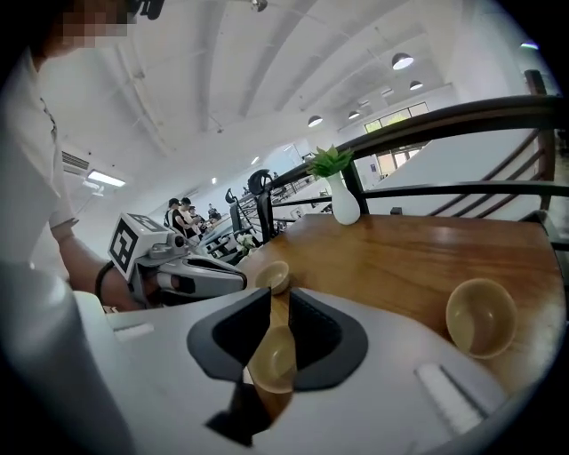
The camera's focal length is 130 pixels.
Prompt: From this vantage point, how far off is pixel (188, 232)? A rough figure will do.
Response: 2.2 m

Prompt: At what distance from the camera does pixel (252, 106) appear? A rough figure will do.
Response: 3.6 m

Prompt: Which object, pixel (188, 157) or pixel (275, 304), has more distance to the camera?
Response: pixel (188, 157)

